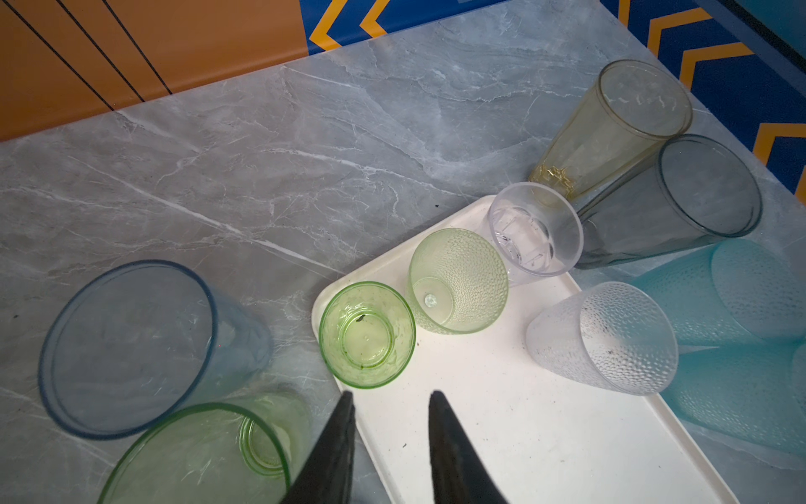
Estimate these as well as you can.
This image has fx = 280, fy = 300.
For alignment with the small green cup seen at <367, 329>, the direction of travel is left.
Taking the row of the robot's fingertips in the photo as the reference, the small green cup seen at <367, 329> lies above it.
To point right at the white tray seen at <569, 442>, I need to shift 17.3 cm to the right and 19.3 cm down.
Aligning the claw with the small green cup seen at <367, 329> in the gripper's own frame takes 2.3 cm to the left and 11.1 cm down.
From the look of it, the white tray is 27.3 cm from the camera.
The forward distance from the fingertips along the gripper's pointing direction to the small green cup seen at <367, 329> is 16.0 cm.
